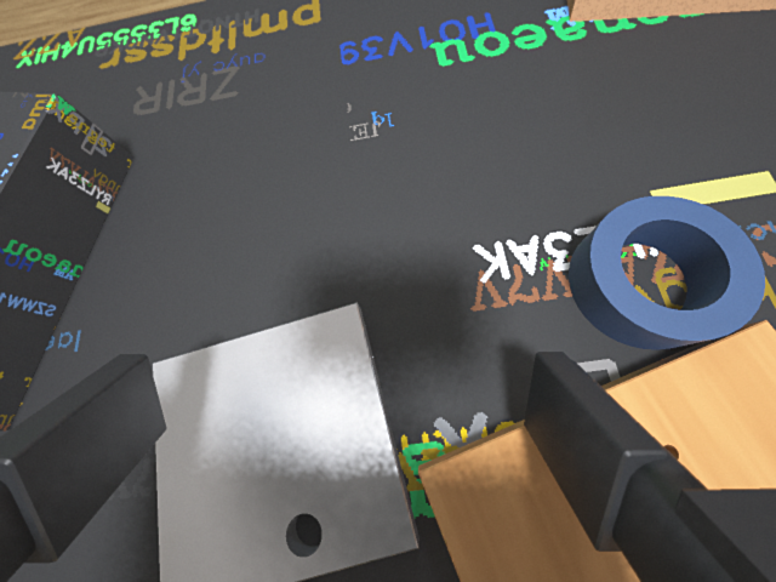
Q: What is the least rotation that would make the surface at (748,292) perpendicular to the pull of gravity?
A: around 0 degrees
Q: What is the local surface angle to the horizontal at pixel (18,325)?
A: around 90 degrees
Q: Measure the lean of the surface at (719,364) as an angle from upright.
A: around 90 degrees
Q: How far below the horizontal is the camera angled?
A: around 71 degrees
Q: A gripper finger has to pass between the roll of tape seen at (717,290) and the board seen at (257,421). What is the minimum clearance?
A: around 8 cm
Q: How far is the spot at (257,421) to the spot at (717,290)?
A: around 16 cm
